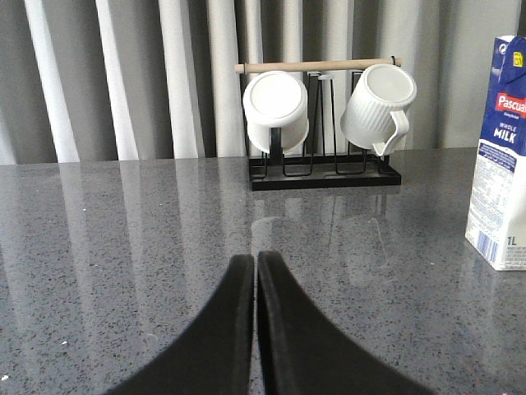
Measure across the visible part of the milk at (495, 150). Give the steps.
Physical span ≈ 21.0 cm
Opposite edges: (495, 40), (495, 268)
Apparent span = 268 - 40 = 228 px
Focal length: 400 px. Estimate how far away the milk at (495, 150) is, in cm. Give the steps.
Distance from the camera = focal length × physical span / apparent span = 400 × 21.0 / 228 = 36.8 cm
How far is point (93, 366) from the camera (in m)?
0.28
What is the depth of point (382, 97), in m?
0.52
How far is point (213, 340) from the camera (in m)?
0.07
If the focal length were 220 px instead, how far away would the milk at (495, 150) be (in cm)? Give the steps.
Distance from the camera = focal length × physical span / apparent span = 220 × 21.0 / 228 = 20.3 cm
